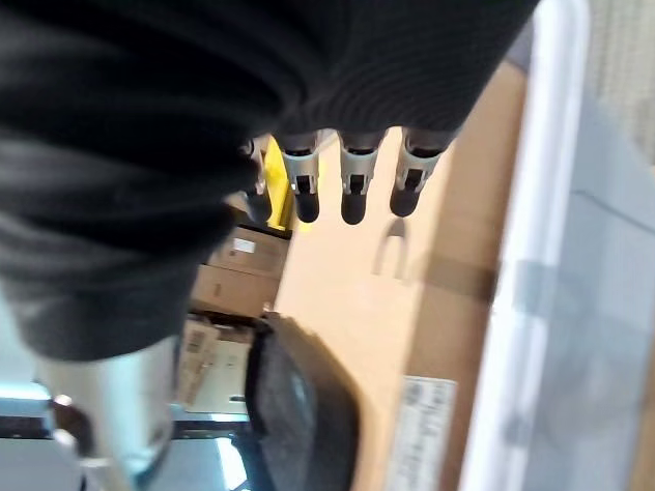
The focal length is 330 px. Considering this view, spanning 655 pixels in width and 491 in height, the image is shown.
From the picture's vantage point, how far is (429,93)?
0.263 ft

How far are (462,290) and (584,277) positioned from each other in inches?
3.47

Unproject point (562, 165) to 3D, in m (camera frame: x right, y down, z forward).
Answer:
(0.159, -0.054, 0.233)

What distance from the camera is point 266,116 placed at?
6.3 cm

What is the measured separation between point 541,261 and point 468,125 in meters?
0.10

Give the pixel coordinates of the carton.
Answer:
(360, 298)

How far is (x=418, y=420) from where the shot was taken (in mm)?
233

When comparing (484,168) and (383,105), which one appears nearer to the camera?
(383,105)

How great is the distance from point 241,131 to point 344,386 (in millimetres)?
256

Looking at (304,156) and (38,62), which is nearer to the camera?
(38,62)

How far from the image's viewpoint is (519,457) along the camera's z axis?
0.711 ft

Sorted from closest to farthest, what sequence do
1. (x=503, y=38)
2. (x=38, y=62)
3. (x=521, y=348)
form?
(x=38, y=62) < (x=503, y=38) < (x=521, y=348)

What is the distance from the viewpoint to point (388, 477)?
23.1cm

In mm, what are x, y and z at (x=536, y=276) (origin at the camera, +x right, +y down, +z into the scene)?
(138, 21, 223)

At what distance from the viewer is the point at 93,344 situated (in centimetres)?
6.0

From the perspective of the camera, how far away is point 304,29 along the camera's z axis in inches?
2.15

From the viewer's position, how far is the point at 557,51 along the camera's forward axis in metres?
0.23

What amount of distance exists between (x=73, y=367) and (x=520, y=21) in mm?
111
